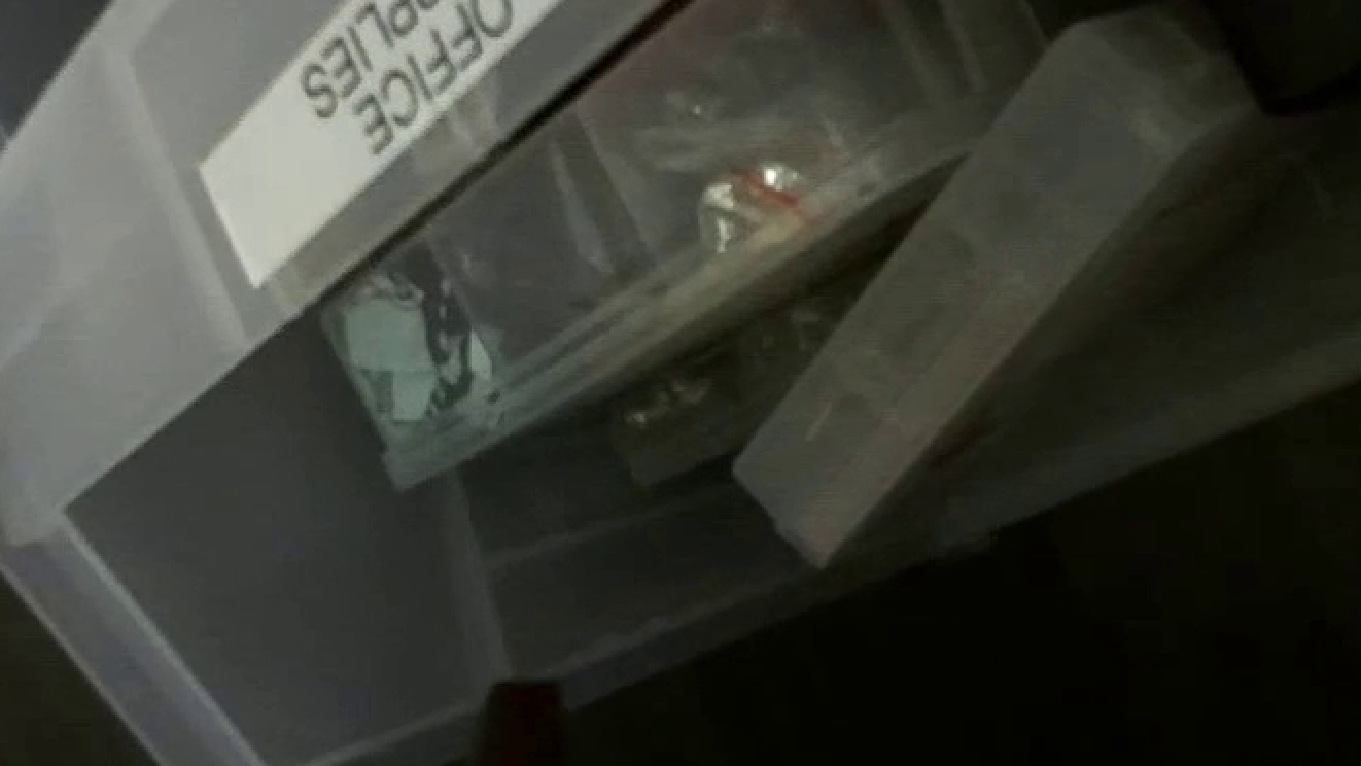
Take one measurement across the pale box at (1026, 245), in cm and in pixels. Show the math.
Physical span ~ 10.0 cm
Edges: (757, 499), (1230, 53)
Span in pixels = sqrt((1230 - 757)**2 + (499 - 53)**2) = 650 px
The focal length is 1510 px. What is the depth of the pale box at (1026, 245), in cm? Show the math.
Depth = focal length * physical span / span in pixels = 1510 * 10.0 / 650 = 23.2 cm
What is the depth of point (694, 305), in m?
0.233
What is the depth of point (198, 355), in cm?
20.9
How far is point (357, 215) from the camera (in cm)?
18.3
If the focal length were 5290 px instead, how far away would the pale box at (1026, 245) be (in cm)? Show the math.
Depth = focal length * physical span / span in pixels = 5290 * 10.0 / 650 = 81.4 cm
